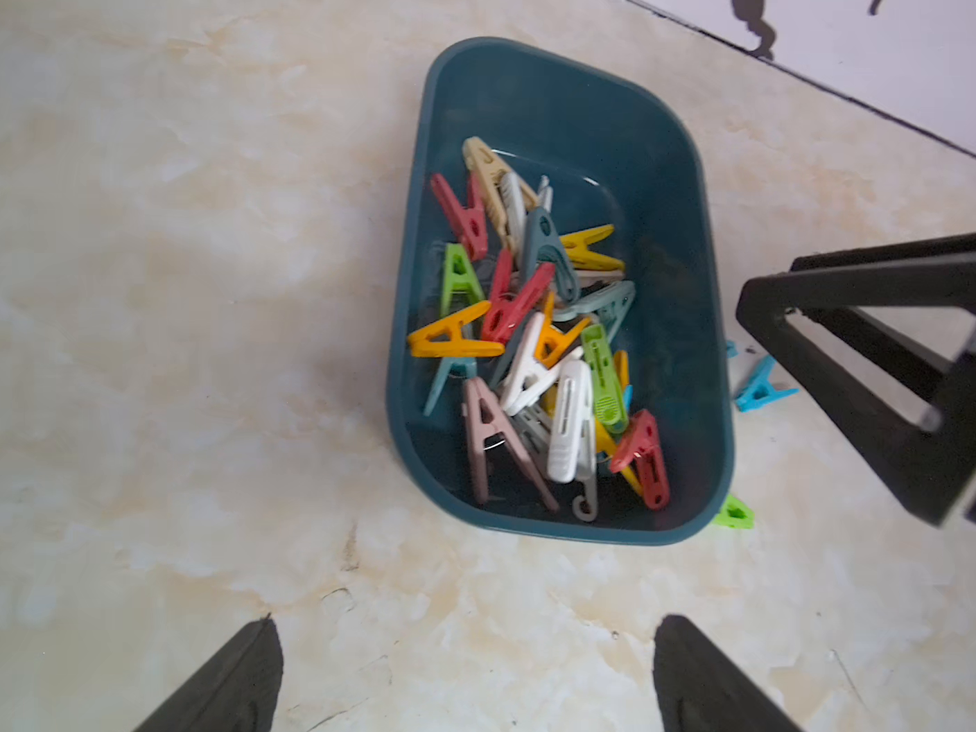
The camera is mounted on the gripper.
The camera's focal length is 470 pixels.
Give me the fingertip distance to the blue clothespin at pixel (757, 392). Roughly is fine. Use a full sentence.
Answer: The blue clothespin at pixel (757, 392) lies roughly 0.30 m from the fingertips.
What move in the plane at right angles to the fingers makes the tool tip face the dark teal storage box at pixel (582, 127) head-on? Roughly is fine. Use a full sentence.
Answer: To point right at the dark teal storage box, I need to shift 0.08 m to the right and 0.09 m up.
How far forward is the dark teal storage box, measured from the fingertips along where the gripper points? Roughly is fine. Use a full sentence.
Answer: The axial distance from the jaws to the dark teal storage box is 0.27 m.
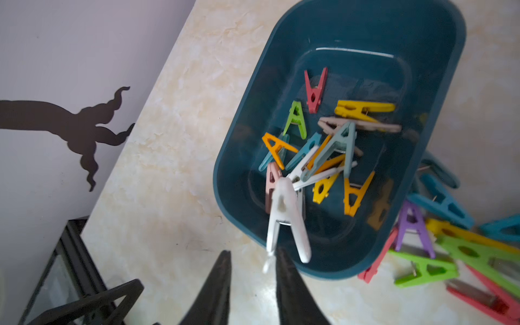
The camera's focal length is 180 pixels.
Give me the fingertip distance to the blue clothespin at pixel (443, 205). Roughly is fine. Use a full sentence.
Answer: The blue clothespin at pixel (443, 205) lies roughly 0.18 m from the fingertips.
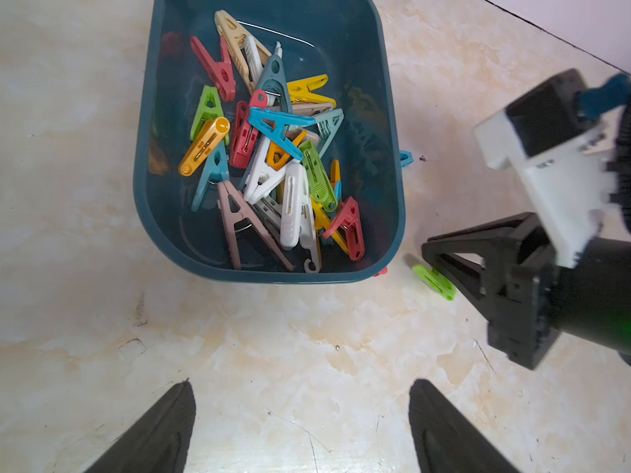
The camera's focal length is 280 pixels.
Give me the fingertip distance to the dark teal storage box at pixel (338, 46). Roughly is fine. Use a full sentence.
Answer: The dark teal storage box lies roughly 0.28 m from the fingertips.
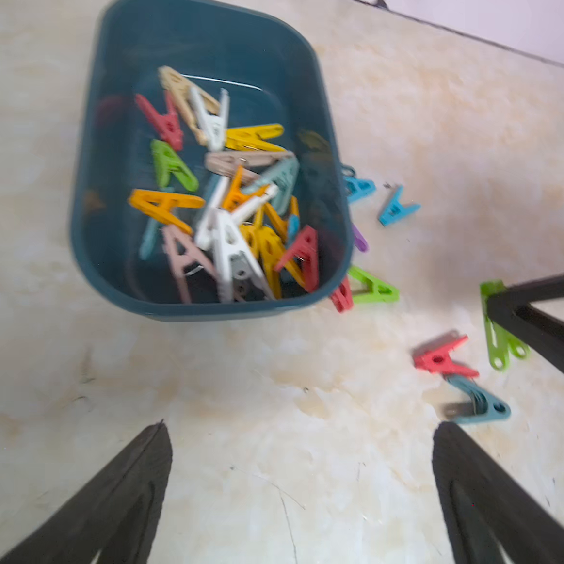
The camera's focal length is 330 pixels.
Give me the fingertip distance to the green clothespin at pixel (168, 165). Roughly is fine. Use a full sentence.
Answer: The green clothespin at pixel (168, 165) lies roughly 0.22 m from the fingertips.
